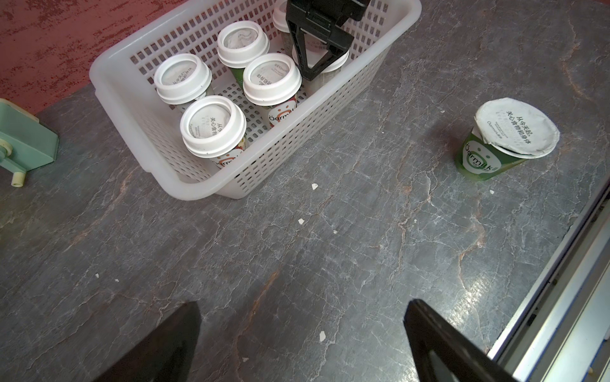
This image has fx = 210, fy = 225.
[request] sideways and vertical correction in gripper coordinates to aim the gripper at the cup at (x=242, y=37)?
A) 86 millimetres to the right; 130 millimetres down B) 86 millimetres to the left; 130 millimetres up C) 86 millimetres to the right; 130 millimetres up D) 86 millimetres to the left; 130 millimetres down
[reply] B
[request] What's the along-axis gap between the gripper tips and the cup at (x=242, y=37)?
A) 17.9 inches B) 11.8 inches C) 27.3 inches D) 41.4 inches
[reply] B
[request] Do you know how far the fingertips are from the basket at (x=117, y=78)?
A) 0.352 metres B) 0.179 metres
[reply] A
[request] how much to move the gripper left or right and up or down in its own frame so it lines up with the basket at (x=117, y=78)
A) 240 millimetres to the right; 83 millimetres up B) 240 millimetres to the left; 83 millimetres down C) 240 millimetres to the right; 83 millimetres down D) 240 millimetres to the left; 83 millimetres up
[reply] D
